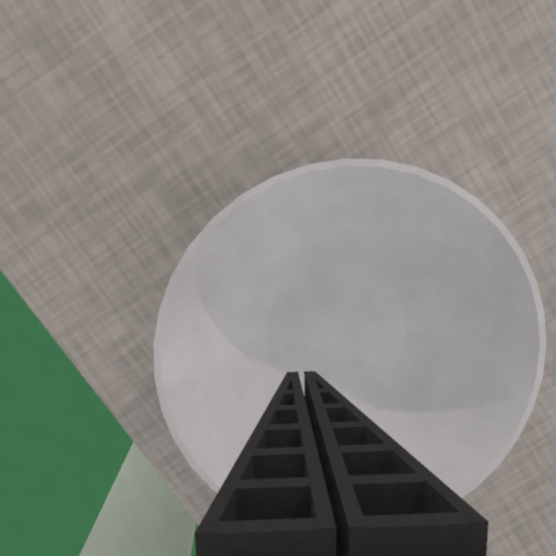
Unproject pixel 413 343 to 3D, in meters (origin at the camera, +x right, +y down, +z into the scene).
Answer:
(0.072, 0.035, 0.260)

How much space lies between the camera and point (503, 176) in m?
0.252

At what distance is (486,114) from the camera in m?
0.246

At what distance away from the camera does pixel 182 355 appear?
22.4 centimetres

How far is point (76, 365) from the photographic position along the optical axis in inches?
10.14

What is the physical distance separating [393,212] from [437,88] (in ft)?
0.226

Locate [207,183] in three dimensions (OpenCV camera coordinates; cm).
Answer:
(-3.5, -4.7, 24.5)

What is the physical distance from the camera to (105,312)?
25.3 cm

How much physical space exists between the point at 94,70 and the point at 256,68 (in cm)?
7.7

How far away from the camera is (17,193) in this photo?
0.790 feet

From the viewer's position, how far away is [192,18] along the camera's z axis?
0.231 m

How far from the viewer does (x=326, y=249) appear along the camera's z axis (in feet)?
0.815

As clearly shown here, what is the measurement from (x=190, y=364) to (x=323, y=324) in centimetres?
7.2

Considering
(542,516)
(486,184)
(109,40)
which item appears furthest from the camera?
(542,516)

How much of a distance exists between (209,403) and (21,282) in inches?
4.49

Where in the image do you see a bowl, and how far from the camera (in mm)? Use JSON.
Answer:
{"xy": [354, 315], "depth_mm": 256}

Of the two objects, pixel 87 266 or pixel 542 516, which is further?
pixel 542 516

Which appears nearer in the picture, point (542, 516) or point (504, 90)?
point (504, 90)
